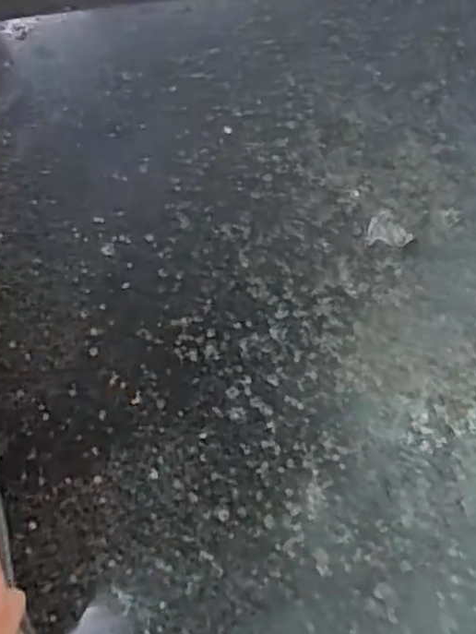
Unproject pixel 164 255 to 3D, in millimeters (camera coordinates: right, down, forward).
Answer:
(-25, -23, 208)

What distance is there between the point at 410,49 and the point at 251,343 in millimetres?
120

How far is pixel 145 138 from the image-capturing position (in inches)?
8.39

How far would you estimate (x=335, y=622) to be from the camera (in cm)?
19.0

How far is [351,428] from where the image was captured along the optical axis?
0.20m

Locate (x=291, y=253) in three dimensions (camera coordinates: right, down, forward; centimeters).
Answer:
(1.8, -2.3, 20.2)

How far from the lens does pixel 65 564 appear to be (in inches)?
7.96

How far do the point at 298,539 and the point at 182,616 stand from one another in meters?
0.04

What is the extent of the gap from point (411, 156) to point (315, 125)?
3.6 cm

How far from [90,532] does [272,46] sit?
0.561 feet

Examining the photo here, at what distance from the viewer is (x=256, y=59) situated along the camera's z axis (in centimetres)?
20.8

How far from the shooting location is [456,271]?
19.3cm

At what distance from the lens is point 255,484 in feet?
0.65

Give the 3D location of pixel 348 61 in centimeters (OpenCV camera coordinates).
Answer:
(4.1, -9.4, 20.3)

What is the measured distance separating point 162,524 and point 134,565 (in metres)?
0.01

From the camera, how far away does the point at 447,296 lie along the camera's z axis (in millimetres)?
193

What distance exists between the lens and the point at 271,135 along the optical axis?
0.21 m

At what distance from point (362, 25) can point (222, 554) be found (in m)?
0.18
